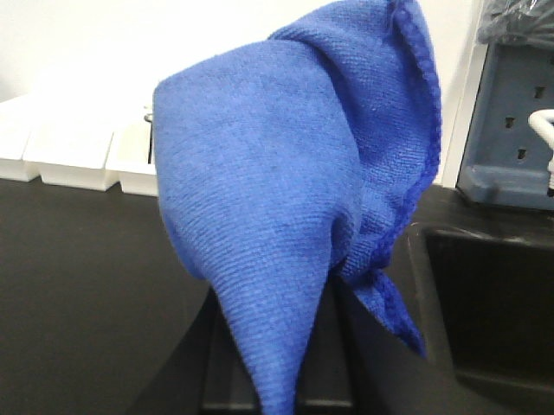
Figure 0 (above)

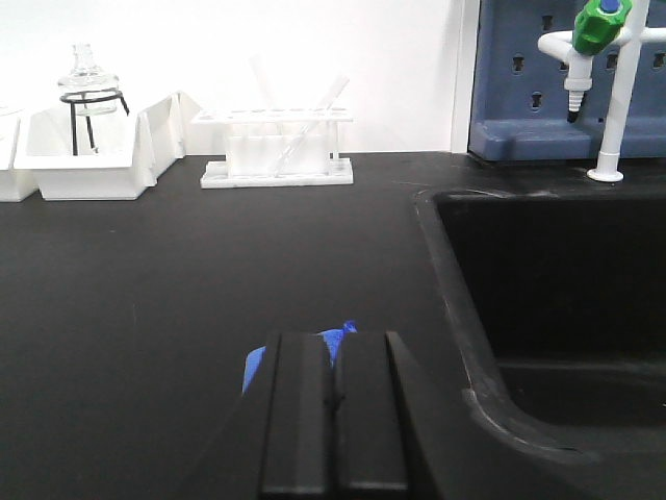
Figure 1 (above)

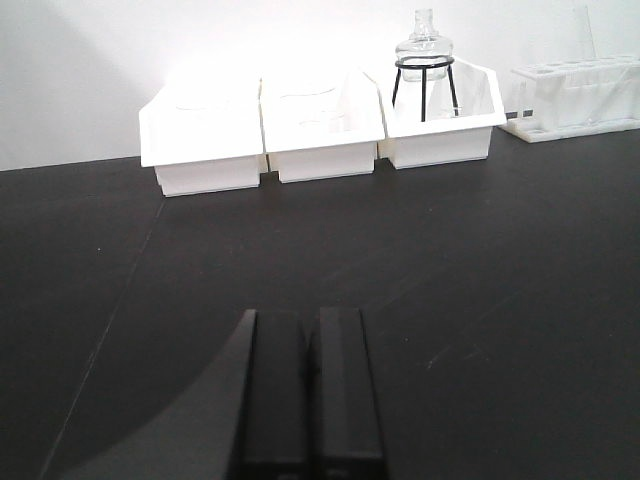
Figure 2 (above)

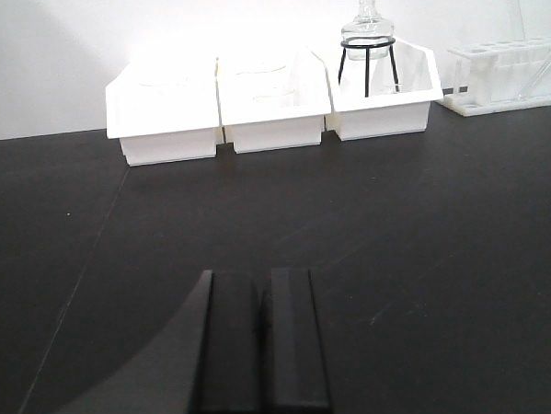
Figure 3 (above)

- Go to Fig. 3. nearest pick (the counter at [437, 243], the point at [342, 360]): The point at [342, 360].
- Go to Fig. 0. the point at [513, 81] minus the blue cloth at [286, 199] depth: 63.5cm.
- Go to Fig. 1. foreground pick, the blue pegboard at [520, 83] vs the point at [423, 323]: The point at [423, 323].
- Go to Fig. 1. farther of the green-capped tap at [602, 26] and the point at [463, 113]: The point at [463, 113].
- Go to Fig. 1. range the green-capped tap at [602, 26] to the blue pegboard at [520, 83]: 31.9cm.
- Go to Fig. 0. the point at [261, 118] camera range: 10.8cm.
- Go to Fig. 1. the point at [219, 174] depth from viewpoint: 74.4cm.
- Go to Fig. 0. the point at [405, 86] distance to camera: 12.1cm.
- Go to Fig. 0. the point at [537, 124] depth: 58.7cm.
